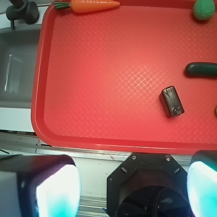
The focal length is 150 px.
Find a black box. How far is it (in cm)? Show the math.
Position in the image: (172, 101)
Endpoints: (165, 88), (176, 116)
Apparent size = sqrt((176 - 165)^2 + (116 - 88)^2) = 30 px
True size: about 4.6 cm
Distance from the camera = focal length * true size / apparent size = 150 * 4.6 / 30 = 23.0 cm
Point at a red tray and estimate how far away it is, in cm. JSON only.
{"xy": [104, 140], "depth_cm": 26.9}
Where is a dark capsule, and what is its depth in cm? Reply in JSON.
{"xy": [205, 69], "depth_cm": 25.0}
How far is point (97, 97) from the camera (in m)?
0.277
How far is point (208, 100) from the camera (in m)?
0.268
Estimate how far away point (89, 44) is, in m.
0.281
